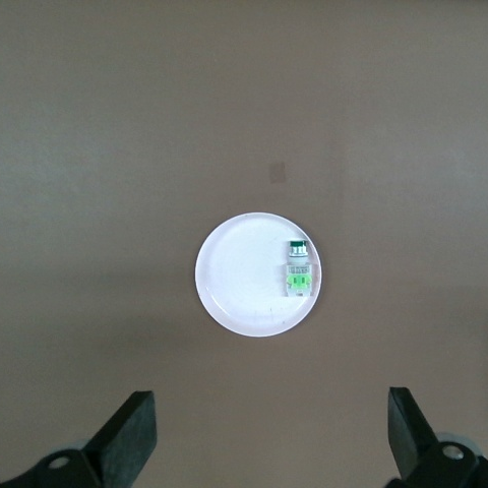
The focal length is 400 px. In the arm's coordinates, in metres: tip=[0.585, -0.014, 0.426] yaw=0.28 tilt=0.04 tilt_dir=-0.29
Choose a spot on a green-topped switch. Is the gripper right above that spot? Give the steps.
Green-topped switch: at (296, 268)
Going straight down, the gripper lands at: (283, 259)
Error right in the image ≈ 0.019 m
Error up in the image ≈ -0.011 m
Image right, in the arm's axes = (cos(yaw), sin(yaw)) = (cos(0.28), sin(0.28)) = (0.961, 0.276)
Image up, in the arm's axes = (-sin(yaw), cos(yaw)) = (-0.276, 0.961)
Move = error right × image right + error up × image up = 0.019 × (0.961, 0.276) + (-0.011) × (-0.276, 0.961) = (0.021, -0.005) m
Goal = tip + move = (0.585, -0.014) + (0.021, -0.005) = (0.606, -0.019) m
Distance to move = √(0.021² + (-0.005)²) = 0.022 m
Lined up (within 0.02 m)? 0.022 ≥ 0.02, so no
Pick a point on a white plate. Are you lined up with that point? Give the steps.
White plate: at (237, 290)
Going straight down, the gripper lands at: (283, 259)
Error right in the image ≈ -0.070 m
Error up in the image ≈ -0.045 m
Image right, in the arm's axes = (cos(yaw), sin(yaw)) = (cos(0.28), sin(0.28)) = (0.961, 0.276)
Image up, in the arm's axes = (-sin(yaw), cos(yaw)) = (-0.276, 0.961)
Move = error right × image right + error up × image up = -0.070 × (0.961, 0.276) + (-0.045) × (-0.276, 0.961) = (-0.055, -0.063) m
Goal = tip + move = (0.585, -0.014) + (-0.055, -0.063) = (0.530, -0.077) m
Distance to move = √((-0.055)² + (-0.063)²) = 0.084 m
Lined up (within 0.02 m)? 0.084 ≥ 0.02, so no
